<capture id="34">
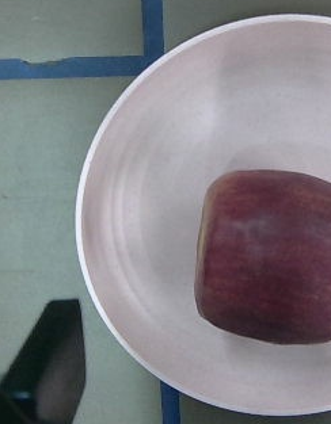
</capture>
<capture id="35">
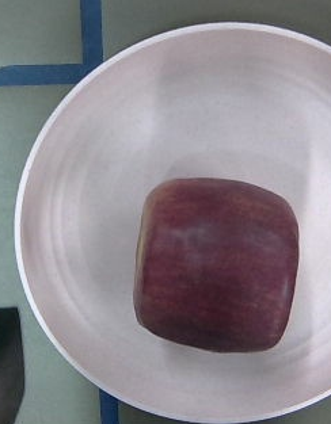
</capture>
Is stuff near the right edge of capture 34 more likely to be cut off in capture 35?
No.
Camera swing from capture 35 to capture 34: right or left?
Left.
